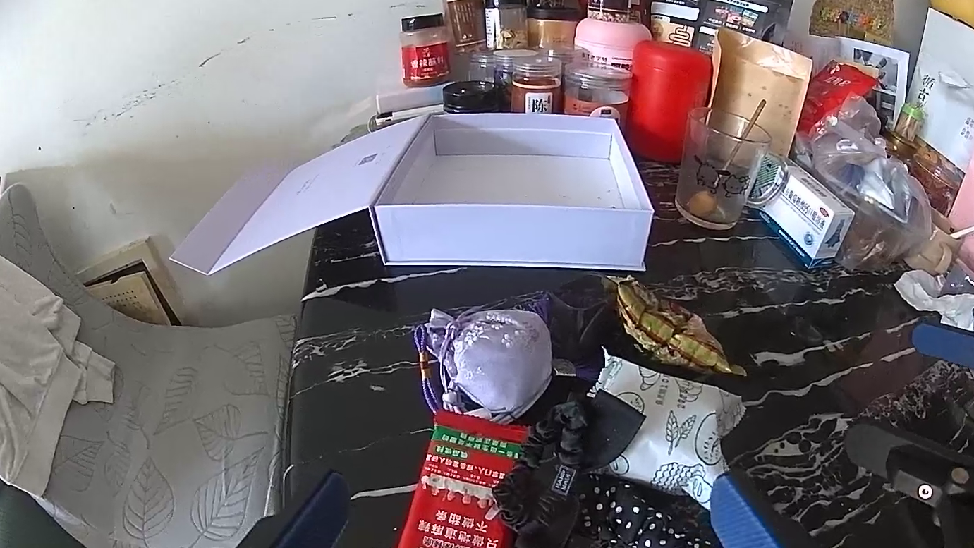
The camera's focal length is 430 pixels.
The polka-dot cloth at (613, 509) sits 8.2 inches from the camera.
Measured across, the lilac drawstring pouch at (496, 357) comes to 2.6 inches.
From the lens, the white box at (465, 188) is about 17.8 inches away.
